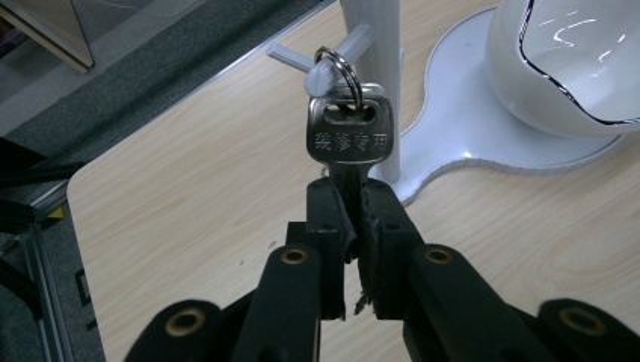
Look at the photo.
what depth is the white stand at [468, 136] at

27.7 cm

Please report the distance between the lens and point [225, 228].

30.4 cm

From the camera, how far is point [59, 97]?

104.0 cm

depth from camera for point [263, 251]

29.1 cm

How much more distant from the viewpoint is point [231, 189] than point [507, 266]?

6.1 cm

